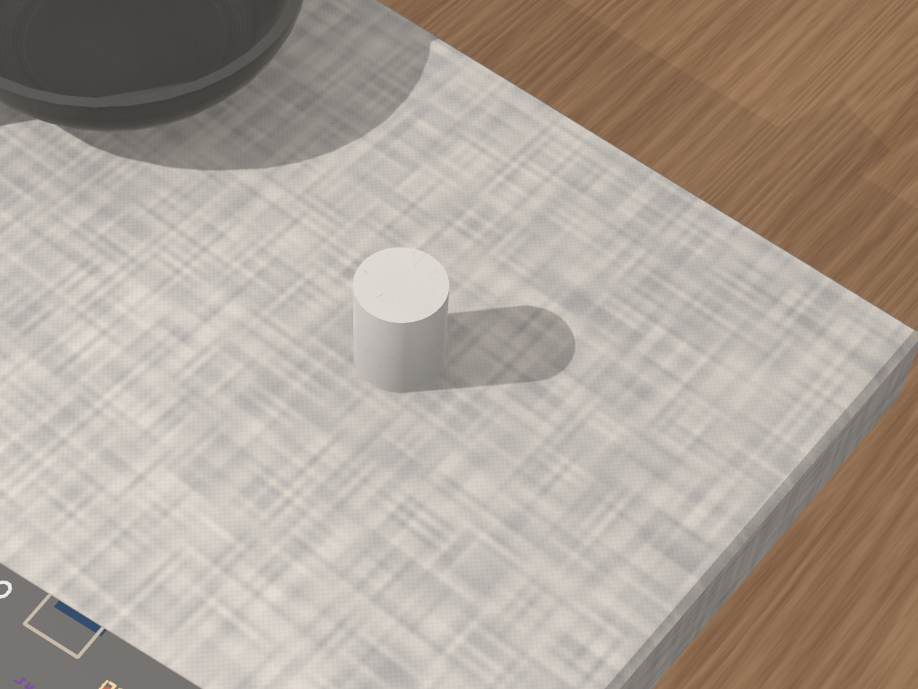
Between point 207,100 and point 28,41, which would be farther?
point 28,41

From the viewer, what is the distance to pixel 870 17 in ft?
5.846

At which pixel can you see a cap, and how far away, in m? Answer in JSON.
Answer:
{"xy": [400, 318], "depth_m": 0.413}

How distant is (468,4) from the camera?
1771 mm

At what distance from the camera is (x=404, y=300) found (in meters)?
0.416

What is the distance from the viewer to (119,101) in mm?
445

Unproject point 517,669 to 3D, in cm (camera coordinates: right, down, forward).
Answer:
(1.2, 6.8, 39.3)

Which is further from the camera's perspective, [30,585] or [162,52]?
[162,52]

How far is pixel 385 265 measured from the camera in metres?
0.422

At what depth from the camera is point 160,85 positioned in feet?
1.585

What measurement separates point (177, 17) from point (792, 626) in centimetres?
99.3

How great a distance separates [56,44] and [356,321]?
0.423ft

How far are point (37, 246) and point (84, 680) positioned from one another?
118mm

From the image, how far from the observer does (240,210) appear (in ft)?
1.524

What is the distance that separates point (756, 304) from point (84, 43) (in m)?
0.187

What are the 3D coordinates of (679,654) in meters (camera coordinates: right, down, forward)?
(0.050, 0.070, 0.426)

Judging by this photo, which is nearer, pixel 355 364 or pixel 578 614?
pixel 578 614

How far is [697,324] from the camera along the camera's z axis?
0.449 m
